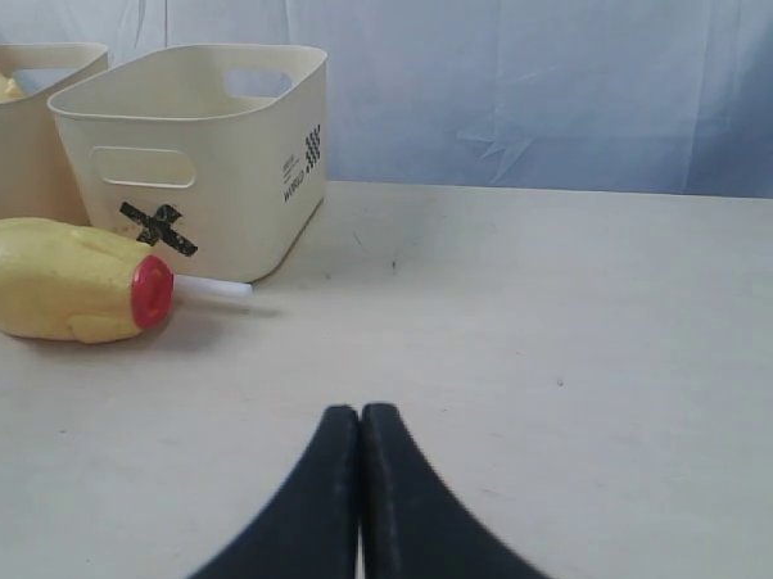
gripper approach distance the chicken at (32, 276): 28.7 centimeters
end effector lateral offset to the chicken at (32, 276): 20.7 centimeters to the left
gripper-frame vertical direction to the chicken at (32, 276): down
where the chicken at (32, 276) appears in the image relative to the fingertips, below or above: above
